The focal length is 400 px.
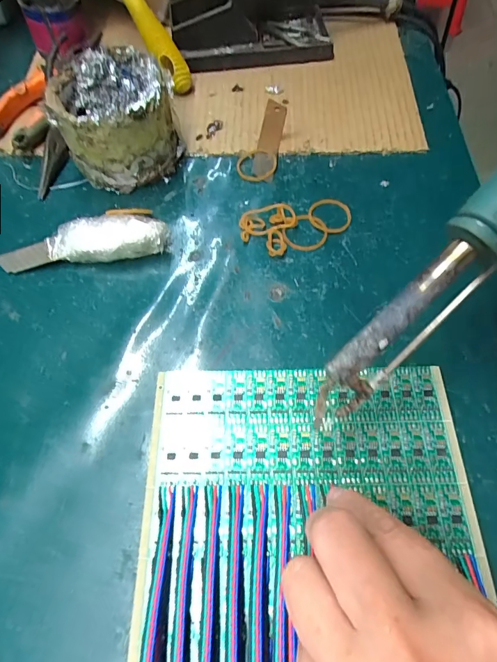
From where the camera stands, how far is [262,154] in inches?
12.83

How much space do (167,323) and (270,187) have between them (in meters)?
0.137

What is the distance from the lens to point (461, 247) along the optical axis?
0.177 metres

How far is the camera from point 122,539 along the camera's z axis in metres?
0.202

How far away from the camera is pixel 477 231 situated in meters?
0.171

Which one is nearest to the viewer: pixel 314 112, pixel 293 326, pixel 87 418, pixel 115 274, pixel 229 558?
pixel 229 558

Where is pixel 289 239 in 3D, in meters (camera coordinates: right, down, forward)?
(0.029, -0.065, 0.289)

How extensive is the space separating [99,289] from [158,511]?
0.488 ft

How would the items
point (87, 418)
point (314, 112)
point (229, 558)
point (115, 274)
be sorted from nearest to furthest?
point (229, 558)
point (87, 418)
point (115, 274)
point (314, 112)

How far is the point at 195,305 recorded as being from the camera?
0.266m

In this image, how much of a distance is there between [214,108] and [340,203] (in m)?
0.148

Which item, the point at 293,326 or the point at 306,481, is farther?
the point at 293,326

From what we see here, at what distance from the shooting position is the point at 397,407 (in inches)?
8.96

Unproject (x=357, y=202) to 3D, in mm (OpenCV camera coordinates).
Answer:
(82, -97, 304)

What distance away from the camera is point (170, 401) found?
0.765ft

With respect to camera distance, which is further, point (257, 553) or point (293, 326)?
point (293, 326)

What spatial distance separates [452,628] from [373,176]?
28.8 centimetres

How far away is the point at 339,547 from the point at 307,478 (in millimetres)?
71

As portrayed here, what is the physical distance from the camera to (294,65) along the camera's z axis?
376mm

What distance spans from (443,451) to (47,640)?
211 mm

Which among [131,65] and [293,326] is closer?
[293,326]

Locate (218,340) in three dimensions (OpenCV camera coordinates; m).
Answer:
(-0.019, 0.006, 0.254)

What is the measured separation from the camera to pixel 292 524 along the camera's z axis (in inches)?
7.93
